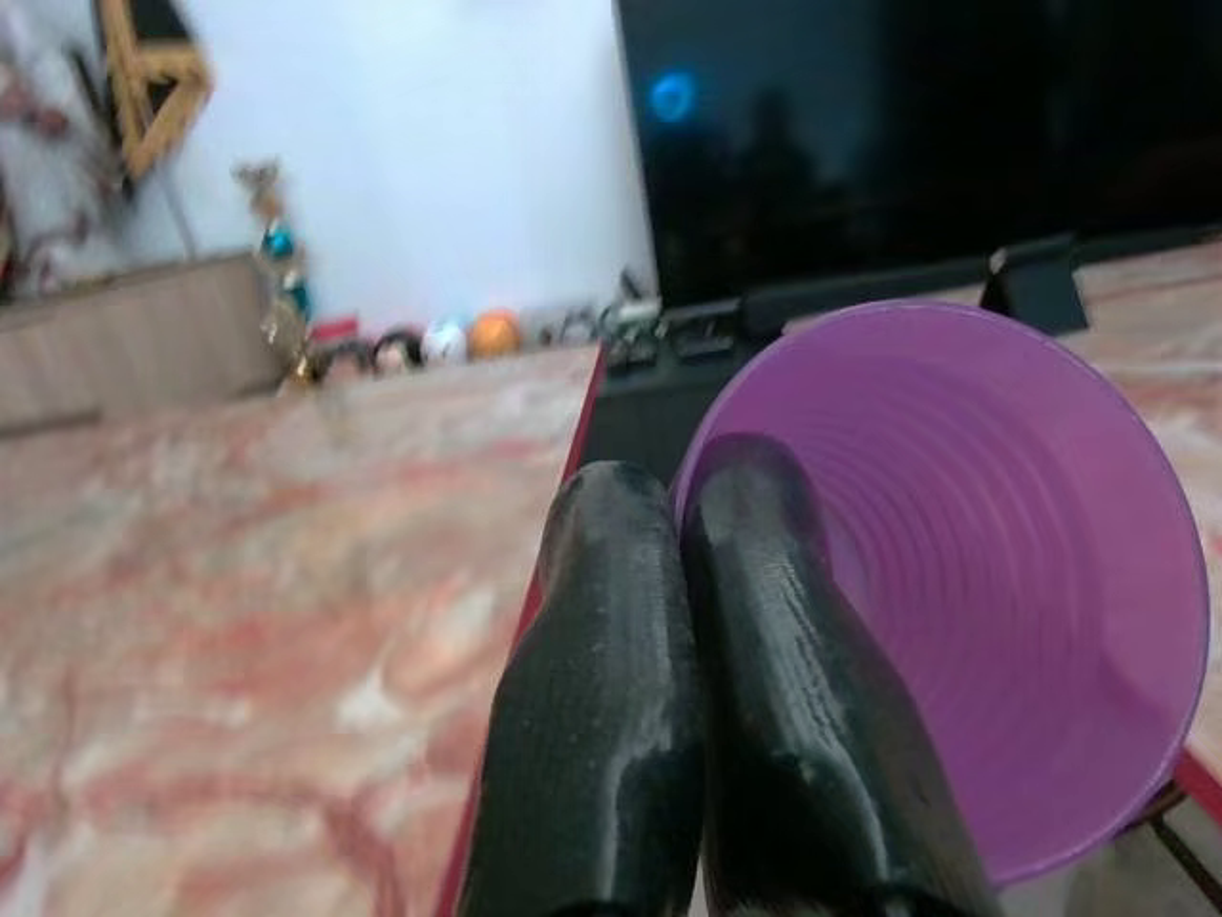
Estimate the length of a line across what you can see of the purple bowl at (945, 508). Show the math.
Physical span ≈ 7.2 cm
Opposite edges: (795, 334), (1171, 770)
Span in pixels = sqrt((1171 - 795)^2 + (770 - 334)^2) = 576 px
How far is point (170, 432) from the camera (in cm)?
93.0
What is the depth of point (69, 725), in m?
0.387
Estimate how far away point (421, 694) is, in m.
0.361
